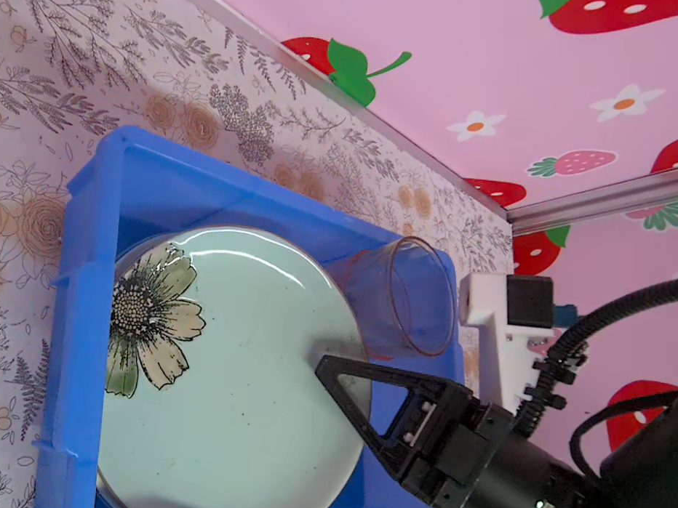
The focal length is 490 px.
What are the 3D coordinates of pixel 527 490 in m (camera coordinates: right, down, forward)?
(0.098, 0.126, 0.315)

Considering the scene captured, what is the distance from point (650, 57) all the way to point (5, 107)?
639mm

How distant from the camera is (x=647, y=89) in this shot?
694 mm

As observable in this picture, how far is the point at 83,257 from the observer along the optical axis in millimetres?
249

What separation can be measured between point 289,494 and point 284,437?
35 mm

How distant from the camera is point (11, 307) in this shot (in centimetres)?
26.7

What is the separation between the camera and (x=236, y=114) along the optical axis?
1.518 ft

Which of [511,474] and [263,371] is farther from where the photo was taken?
[263,371]

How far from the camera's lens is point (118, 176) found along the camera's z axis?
0.243 metres

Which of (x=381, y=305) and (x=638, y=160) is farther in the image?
(x=638, y=160)

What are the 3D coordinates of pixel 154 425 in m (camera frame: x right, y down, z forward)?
(-0.115, 0.102, 0.286)

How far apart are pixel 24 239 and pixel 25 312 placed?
46 mm

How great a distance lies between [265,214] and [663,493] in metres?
0.250

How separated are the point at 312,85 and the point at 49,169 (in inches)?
13.09

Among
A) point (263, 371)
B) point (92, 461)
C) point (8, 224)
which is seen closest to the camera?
point (92, 461)

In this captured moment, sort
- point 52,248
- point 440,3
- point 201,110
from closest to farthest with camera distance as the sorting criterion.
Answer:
point 52,248 → point 201,110 → point 440,3

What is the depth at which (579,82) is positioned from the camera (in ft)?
2.206

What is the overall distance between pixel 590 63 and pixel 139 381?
577mm

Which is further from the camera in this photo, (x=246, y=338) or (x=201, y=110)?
(x=201, y=110)

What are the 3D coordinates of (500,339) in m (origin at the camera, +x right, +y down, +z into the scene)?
(0.091, 0.051, 0.345)

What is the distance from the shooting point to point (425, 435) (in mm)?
317

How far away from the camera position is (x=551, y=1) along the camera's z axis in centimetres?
55.8

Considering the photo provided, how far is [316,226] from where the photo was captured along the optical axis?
0.388 m
